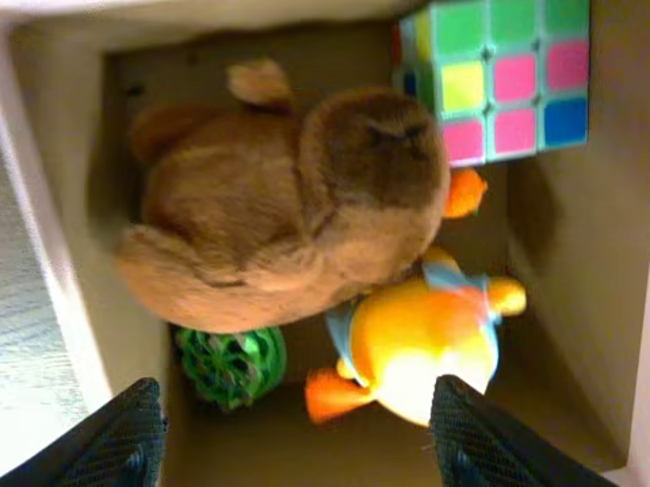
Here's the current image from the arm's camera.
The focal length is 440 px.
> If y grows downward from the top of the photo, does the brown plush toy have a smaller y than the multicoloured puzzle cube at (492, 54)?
no
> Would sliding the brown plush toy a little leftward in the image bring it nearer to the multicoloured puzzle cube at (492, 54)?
no
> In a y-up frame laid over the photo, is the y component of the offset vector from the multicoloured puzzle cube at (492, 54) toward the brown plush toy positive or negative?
negative
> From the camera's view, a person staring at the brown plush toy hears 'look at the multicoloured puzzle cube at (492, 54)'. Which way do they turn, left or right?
right
